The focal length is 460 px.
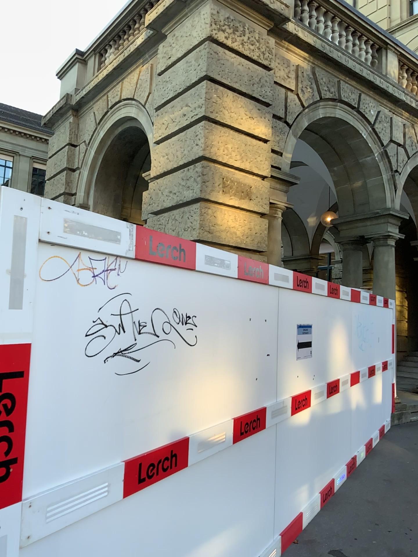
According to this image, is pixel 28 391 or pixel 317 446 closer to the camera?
pixel 28 391

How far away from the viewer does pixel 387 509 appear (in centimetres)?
425

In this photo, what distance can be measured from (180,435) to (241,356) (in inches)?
29.8

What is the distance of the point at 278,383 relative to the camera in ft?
11.4

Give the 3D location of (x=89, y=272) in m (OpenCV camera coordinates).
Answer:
(-0.46, 0.00, 1.79)

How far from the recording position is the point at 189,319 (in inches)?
95.7

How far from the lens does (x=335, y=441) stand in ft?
15.8

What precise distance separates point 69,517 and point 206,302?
127 centimetres

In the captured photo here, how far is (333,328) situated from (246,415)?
1.93 m

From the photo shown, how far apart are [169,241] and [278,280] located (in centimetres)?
137

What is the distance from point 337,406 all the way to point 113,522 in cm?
343

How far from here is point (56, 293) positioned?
165cm

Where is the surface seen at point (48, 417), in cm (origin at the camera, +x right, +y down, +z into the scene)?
(-55, 50, 161)

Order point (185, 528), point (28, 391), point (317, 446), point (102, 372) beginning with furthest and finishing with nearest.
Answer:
point (317, 446) → point (185, 528) → point (102, 372) → point (28, 391)

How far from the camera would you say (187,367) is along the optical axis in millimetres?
2410

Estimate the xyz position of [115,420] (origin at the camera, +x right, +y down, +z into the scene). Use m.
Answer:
(-0.38, 0.61, 1.91)

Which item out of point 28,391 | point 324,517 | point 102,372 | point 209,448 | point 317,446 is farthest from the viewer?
point 317,446

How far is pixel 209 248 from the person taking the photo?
2.61 meters

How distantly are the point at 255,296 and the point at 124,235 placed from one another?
1.39 m

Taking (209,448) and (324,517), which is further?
(324,517)

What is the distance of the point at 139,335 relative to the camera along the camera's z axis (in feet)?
6.74

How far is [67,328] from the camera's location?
1.70 meters

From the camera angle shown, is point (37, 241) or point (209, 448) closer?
point (37, 241)
